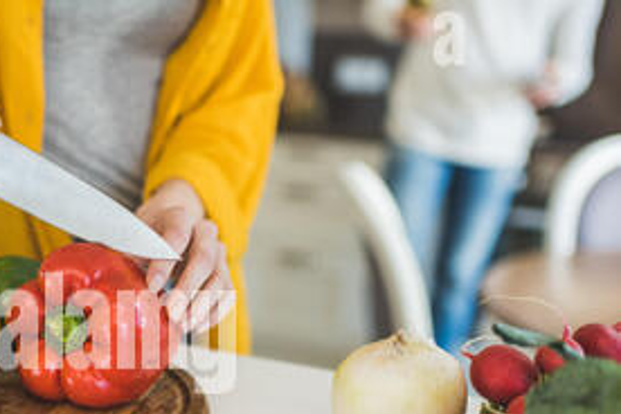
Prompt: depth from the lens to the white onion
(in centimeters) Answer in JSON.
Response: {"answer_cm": 92.2}

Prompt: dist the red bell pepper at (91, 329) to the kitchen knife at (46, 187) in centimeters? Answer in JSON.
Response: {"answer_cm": 9.7}

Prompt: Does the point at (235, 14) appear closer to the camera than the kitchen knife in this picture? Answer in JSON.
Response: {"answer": false}

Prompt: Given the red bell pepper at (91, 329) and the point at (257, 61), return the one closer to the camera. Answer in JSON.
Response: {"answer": "red bell pepper at (91, 329)"}

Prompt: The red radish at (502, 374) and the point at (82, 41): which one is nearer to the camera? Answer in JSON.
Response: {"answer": "red radish at (502, 374)"}

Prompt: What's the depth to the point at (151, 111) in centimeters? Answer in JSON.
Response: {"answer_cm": 126.3}

